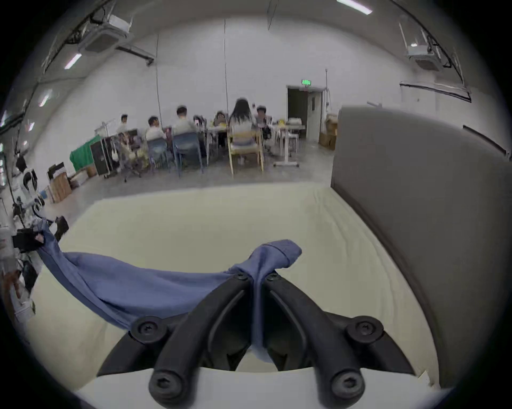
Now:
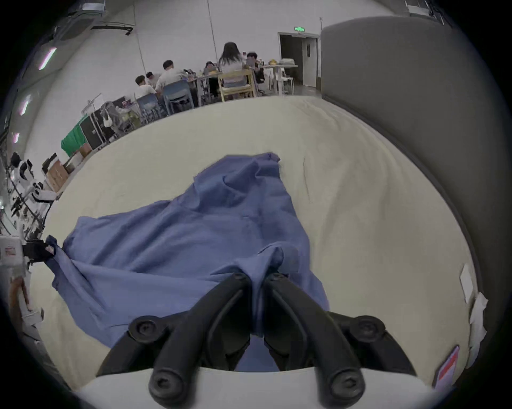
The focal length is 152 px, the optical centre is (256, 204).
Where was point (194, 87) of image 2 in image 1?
[203, 137]
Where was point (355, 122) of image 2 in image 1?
[363, 238]
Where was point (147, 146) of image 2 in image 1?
[156, 247]
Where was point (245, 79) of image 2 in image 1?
[253, 139]
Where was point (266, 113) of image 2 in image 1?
[278, 229]
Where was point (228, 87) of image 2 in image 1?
[236, 146]
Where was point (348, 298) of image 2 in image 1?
out of view
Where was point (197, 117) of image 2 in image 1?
[206, 214]
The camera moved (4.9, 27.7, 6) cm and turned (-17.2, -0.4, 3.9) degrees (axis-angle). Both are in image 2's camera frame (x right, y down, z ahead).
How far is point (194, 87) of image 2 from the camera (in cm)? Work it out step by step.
In image 1: (203, 137)
Lens distortion: too large to triangulate
Depth ≈ 217.7 cm
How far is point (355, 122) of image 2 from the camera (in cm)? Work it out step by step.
In image 1: (363, 238)
Lens distortion: too large to triangulate
Depth ≈ 45.5 cm
